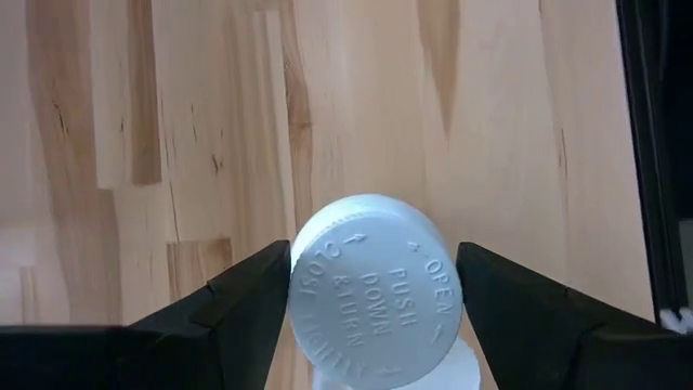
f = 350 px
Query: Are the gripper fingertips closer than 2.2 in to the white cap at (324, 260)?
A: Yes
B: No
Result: A
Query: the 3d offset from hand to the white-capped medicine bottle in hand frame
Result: left by 0.1 in, down by 0.0 in, back by 0.6 in
